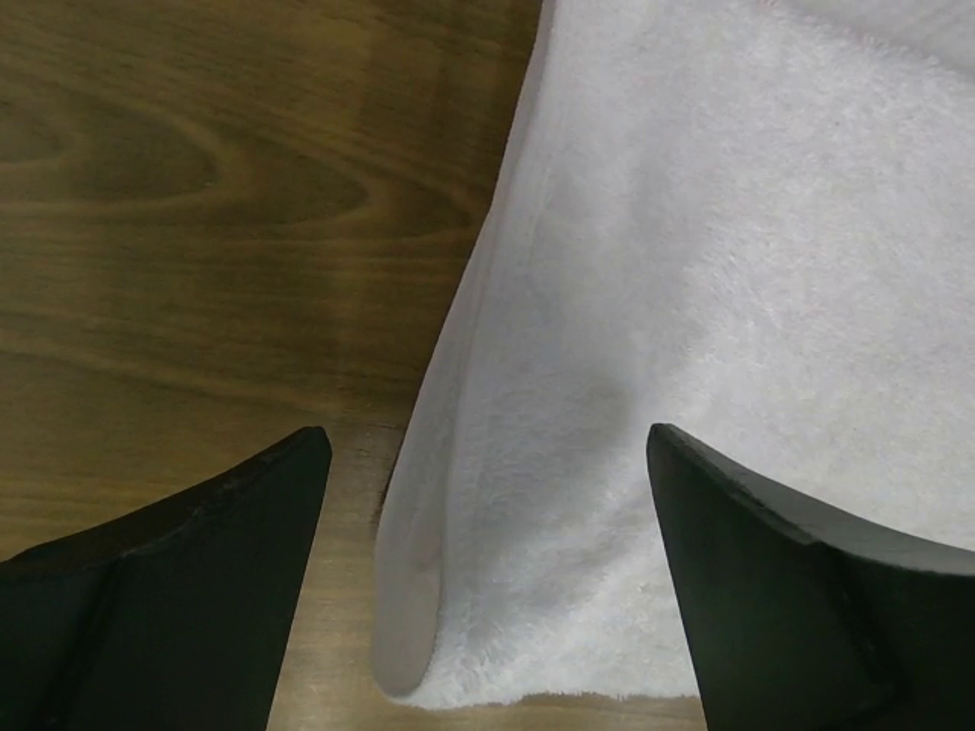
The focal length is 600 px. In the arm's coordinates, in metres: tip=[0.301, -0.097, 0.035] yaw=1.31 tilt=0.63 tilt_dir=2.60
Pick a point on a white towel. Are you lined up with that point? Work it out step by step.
White towel: pixel (725, 250)
Going straight down, the gripper lands at: (474, 418)
Offset right in the picture ~ 0.072 m
Offset up in the picture ~ 0.042 m
Picture right, in the arm's axes = (cos(yaw), sin(yaw)) = (cos(1.31), sin(1.31)) = (0.258, 0.966)
Picture up, in the arm's axes = (-sin(yaw), cos(yaw)) = (-0.966, 0.258)
Move = offset right * picture right + offset up * picture up = 0.072 * (0.258, 0.966) + 0.042 * (-0.966, 0.258) = (-0.022, 0.080) m
Target = tip + move = (0.301, -0.097) + (-0.022, 0.080) = (0.279, -0.017) m
Length of the move = sqrt((-0.022)**2 + 0.080**2) = 0.083 m
Lined up (within 0.02 m)? 0.083 >= 0.02, so no
